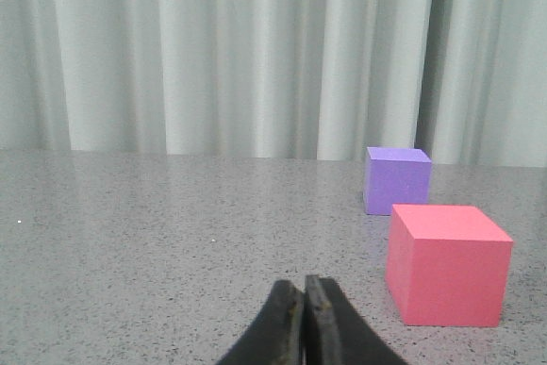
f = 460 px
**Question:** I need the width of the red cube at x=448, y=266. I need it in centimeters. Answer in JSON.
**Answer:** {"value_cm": 8.2}

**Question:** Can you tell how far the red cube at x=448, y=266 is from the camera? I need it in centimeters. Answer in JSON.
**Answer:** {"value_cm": 27.7}

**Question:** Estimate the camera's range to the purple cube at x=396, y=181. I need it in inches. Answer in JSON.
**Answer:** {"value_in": 18.4}

